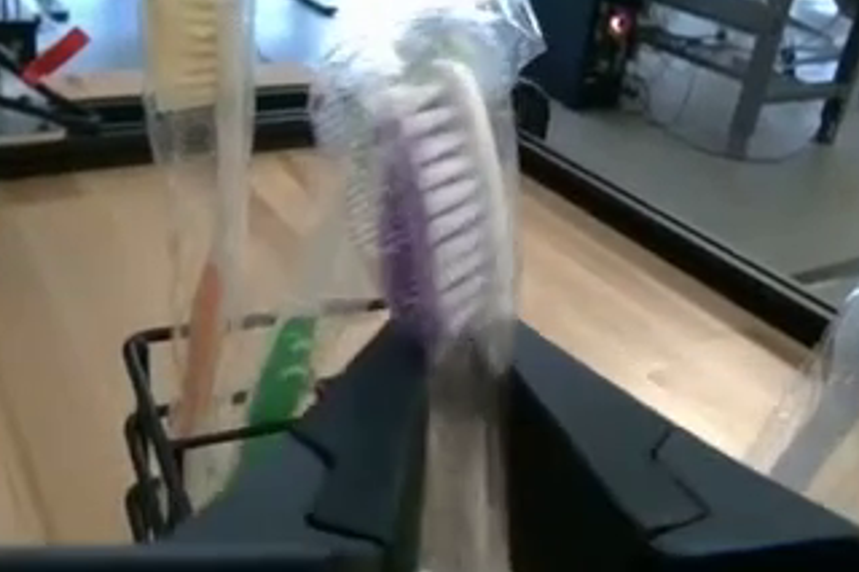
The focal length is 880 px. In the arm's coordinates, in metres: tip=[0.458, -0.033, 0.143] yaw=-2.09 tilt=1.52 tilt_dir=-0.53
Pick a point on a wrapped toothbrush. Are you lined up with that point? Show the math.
Wrapped toothbrush: at (438, 251)
Where the gripper would land if it went straight down: (469, 362)
Error right in the picture ≈ -0.006 m
Error up in the picture ≈ -0.003 m
Picture right, in the arm's axes = (cos(yaw), sin(yaw)) = (cos(-2.09), sin(-2.09)) = (-0.496, -0.868)
Picture up, in the arm's axes = (-sin(yaw), cos(yaw)) = (0.868, -0.496)
Move = error right × picture right + error up × picture up = -0.006 × (-0.496, -0.868) + (-0.003) × (0.868, -0.496) = (0.000, 0.007) m
New position = tip + move = (0.458, -0.033) + (0.000, 0.007) = (0.458, -0.026) m
Distance to move = √(0.000² + 0.007²) = 0.007 m
Lined up (within 0.02 m)? 0.007 < 0.02, so yes
